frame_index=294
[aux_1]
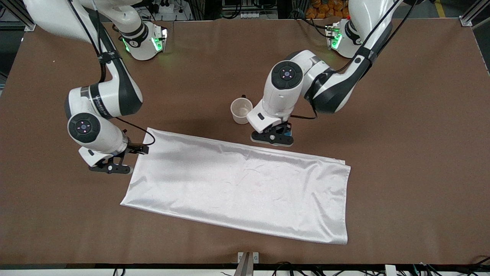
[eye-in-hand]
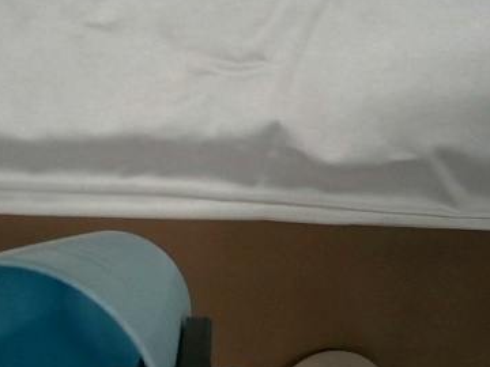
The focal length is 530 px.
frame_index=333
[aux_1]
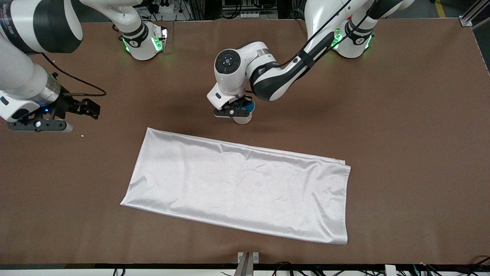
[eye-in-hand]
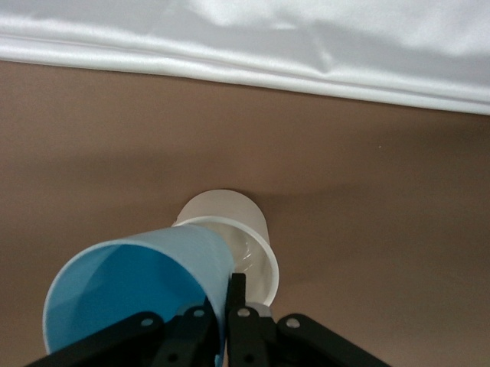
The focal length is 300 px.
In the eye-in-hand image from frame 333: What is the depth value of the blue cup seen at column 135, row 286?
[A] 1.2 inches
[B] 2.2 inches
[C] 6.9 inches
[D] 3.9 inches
[C]

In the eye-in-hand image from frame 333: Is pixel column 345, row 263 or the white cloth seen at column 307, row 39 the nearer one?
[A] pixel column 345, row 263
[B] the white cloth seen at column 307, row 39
[B]

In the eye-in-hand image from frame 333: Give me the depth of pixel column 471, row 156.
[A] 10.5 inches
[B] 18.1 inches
[A]

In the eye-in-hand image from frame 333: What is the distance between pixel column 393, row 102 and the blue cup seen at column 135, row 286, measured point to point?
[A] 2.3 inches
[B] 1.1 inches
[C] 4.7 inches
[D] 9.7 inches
[D]

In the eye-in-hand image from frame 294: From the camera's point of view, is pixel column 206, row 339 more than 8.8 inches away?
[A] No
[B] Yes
[A]

